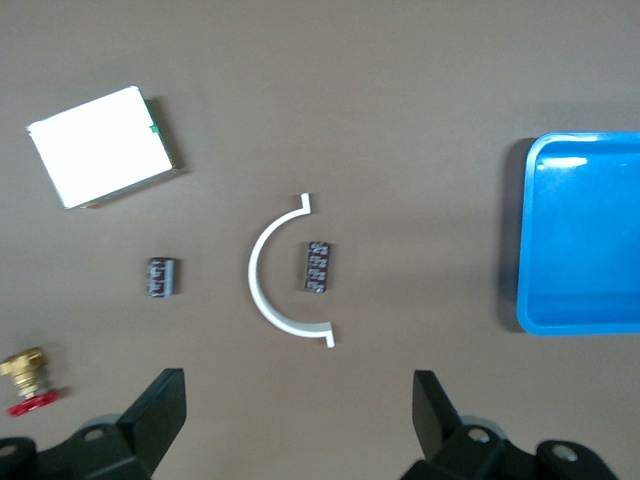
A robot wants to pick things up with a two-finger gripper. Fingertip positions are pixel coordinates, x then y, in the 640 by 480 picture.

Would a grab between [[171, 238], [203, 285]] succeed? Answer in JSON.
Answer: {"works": false, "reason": "slips"}

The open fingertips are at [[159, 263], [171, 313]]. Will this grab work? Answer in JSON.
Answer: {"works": false, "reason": "finger_hits_object"}

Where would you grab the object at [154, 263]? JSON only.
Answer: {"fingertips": [[146, 273], [183, 276]]}

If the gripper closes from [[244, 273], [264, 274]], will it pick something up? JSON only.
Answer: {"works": true}

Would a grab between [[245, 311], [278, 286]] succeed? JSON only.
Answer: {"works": true}

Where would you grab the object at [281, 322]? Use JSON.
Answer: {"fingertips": [[244, 284], [266, 280]]}

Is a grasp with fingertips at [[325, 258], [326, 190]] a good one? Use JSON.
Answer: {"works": false, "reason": "finger_hits_object"}

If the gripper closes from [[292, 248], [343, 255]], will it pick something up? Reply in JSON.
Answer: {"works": true}

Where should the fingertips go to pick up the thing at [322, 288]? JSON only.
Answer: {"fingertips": [[298, 263], [334, 265]]}

